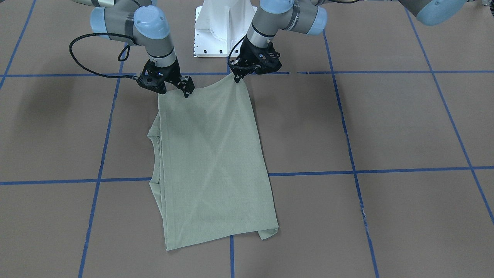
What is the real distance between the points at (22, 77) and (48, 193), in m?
0.47
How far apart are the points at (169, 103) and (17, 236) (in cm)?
57.3
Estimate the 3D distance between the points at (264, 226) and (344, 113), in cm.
49.9
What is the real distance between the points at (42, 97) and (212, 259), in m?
0.80
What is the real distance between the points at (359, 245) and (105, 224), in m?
0.72
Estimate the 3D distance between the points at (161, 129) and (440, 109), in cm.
99.7
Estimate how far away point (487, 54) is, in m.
1.12
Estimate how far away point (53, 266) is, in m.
0.71
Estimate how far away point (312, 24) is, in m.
0.71
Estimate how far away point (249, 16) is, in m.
1.01
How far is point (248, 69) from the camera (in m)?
0.86
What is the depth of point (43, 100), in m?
0.92
